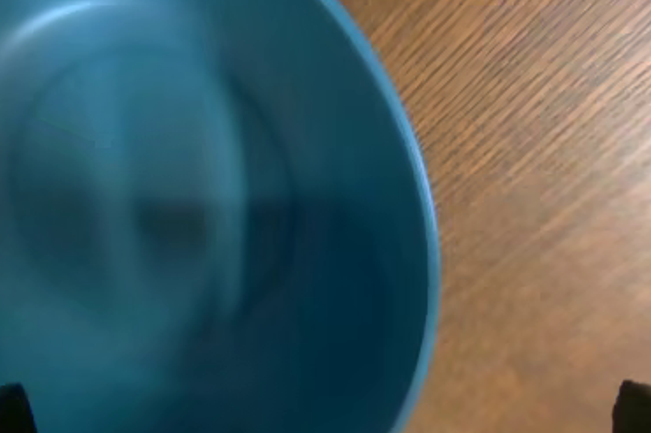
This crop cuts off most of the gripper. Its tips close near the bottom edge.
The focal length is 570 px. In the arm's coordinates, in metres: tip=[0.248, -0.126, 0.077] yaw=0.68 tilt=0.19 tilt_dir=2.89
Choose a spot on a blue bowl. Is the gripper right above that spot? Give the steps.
Blue bowl: pixel (94, 203)
Where the gripper would land: (340, 259)
Error right in the image ≈ -0.081 m
Error up in the image ≈ 0.011 m
Image right, in the arm's axes = (cos(yaw), sin(yaw)) = (cos(0.68), sin(0.68)) = (0.778, 0.629)
Image up, in the arm's axes = (-sin(yaw), cos(yaw)) = (-0.629, 0.778)
Move = error right · image right + error up · image up = -0.081 · (0.778, 0.629) + 0.011 · (-0.629, 0.778) = (-0.070, -0.042) m
Goal = tip + move = (0.248, -0.126) + (-0.070, -0.042) = (0.178, -0.168) m
Distance to move = √((-0.070)² + (-0.042)²) = 0.082 m
Lined up (within 0.02 m)? 0.082 ≥ 0.02, so no
